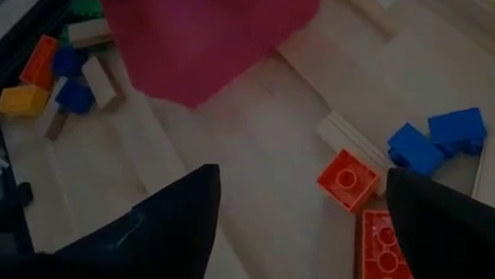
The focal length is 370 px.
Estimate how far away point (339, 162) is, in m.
0.255
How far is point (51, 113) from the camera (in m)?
0.431
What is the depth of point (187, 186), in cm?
8.9
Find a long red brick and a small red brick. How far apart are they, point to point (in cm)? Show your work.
Long red brick: pixel (388, 260), depth ≈ 23.8 cm
Small red brick: pixel (350, 183), depth ≈ 24.9 cm
Offset in the image plane ≈ 5.3 cm
Depth offset = 24.9 - 23.8 = 1.1 cm
Distance = √(offset in the image plane² + depth offset²) = √(5.3² + 1.1²) = 5.4 cm
